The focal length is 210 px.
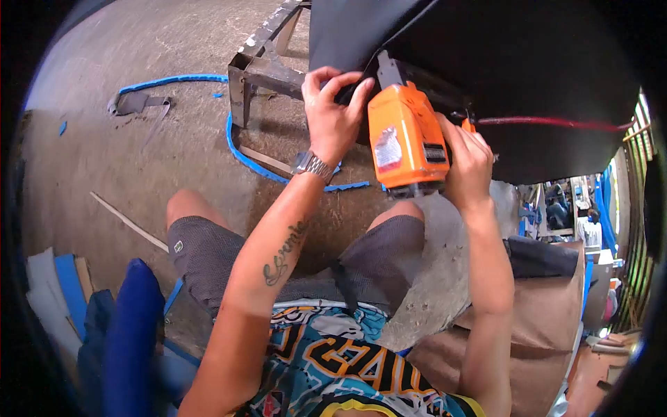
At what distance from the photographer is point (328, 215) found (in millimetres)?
801

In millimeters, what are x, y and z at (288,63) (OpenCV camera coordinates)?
(-221, -657, 796)

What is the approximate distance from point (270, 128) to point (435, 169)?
0.721 metres

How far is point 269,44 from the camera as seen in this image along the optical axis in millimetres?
406

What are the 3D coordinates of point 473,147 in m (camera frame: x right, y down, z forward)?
(0.152, -0.066, 0.196)

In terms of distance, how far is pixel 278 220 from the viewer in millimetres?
264

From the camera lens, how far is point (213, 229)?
1.158 ft

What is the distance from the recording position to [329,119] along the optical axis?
0.793ft

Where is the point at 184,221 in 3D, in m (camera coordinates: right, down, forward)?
(-0.295, 0.027, 0.334)

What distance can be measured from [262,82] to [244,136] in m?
0.321

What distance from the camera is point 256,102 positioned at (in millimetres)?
736

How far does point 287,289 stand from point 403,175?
359 millimetres

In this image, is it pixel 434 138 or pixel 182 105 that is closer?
pixel 434 138

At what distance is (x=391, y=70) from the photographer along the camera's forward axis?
18.6cm

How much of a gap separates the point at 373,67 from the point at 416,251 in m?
0.432

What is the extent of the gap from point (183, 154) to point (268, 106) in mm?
375

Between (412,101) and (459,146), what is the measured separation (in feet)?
0.239

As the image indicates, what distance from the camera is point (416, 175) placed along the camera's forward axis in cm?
16.3

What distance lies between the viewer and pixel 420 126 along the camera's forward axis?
0.533 feet
